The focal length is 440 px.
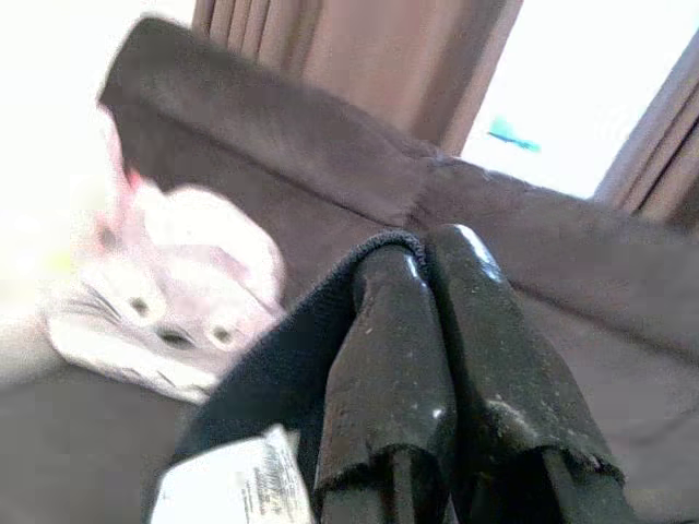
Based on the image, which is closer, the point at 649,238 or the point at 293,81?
the point at 649,238

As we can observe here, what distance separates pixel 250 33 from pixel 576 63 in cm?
86.5

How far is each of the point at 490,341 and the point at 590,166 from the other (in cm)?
125.2

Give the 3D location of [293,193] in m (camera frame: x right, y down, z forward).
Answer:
(-0.122, -0.139, 0.949)

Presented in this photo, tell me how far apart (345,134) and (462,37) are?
15.97 inches

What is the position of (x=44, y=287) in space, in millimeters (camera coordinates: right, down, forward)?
(-464, 44, 666)

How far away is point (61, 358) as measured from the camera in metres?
0.65

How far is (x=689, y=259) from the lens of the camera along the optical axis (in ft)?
2.73

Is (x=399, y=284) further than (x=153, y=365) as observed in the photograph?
No

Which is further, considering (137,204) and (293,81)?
(293,81)

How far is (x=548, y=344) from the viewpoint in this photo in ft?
0.21

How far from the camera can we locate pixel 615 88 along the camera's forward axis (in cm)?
104.4

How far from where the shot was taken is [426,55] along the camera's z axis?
1106 mm

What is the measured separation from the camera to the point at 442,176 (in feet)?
3.06

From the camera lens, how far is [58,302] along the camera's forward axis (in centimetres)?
64.0

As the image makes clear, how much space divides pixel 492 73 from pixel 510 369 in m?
1.14

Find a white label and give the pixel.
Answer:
(229,487)

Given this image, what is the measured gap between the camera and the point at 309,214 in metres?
0.94
